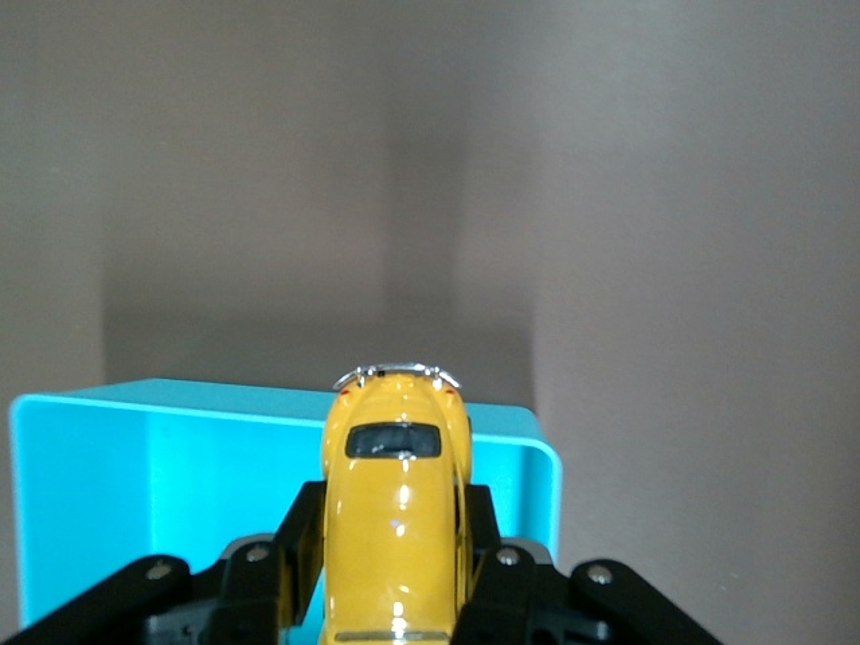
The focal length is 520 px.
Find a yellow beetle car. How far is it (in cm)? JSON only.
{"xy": [398, 433], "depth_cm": 13.7}
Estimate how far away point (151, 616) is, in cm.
9.9
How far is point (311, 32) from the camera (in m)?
0.358
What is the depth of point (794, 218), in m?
0.316
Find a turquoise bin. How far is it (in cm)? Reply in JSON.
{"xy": [129, 470], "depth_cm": 39.4}
